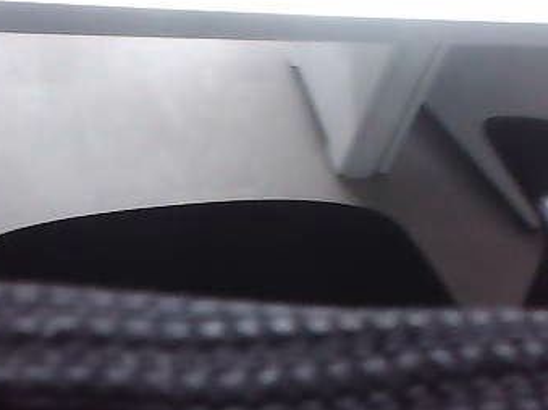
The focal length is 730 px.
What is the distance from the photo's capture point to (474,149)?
177.4 cm

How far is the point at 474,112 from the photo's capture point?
176.4 centimetres

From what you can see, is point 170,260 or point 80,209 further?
point 80,209

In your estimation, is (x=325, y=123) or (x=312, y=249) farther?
(x=325, y=123)

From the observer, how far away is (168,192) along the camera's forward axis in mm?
1504

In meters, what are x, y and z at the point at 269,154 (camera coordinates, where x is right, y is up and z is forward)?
(-0.011, 0.115, 1.647)

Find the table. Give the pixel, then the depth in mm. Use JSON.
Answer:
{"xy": [233, 13], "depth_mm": 515}

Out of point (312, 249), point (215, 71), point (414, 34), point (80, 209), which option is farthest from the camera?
point (215, 71)

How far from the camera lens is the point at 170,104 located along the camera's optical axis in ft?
5.517

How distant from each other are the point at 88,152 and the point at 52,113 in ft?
0.443

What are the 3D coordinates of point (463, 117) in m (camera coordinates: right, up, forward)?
(0.467, 0.218, 1.804)

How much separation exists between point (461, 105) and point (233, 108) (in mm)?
564

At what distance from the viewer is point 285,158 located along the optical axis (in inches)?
64.85

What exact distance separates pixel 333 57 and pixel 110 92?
20.64 inches

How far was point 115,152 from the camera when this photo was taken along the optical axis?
5.059ft

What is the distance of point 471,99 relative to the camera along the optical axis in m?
1.767

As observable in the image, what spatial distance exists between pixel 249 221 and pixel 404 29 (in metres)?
0.253

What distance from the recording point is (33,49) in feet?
5.557
